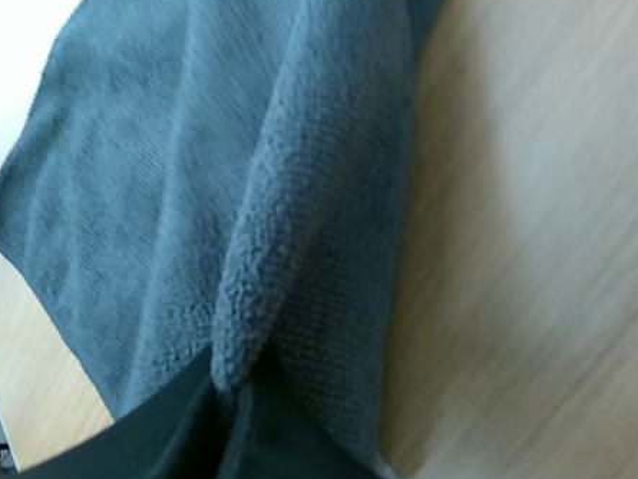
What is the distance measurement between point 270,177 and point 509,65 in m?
0.069

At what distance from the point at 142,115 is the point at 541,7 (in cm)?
15.0

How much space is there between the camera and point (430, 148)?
15.1 centimetres

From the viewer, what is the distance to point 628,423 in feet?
0.380

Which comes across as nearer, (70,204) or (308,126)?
(308,126)

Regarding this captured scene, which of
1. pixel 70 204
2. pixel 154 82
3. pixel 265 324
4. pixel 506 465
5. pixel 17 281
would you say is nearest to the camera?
pixel 265 324

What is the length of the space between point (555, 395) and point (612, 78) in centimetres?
7.2

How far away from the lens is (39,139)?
28.0 cm

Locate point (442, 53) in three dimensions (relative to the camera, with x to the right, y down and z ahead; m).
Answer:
(0.034, -0.051, 0.152)

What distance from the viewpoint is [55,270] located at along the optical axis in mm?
255

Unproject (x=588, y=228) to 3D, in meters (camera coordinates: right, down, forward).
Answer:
(0.059, -0.002, 0.124)

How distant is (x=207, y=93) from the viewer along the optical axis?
173mm

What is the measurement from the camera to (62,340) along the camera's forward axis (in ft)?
0.838

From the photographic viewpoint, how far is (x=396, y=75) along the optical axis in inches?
5.44

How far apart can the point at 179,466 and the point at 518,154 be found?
106 mm

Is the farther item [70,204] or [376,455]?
[70,204]

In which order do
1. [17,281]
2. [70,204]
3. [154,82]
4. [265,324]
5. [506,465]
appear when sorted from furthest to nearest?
[17,281] > [70,204] > [154,82] > [506,465] > [265,324]

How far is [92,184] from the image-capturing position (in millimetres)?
244

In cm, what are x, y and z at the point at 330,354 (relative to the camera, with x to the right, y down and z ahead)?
(0.3, 2.6, 12.7)

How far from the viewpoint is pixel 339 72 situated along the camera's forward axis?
125 millimetres

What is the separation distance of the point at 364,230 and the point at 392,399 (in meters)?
0.048

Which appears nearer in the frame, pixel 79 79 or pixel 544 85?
pixel 544 85

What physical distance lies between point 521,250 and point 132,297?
0.145m
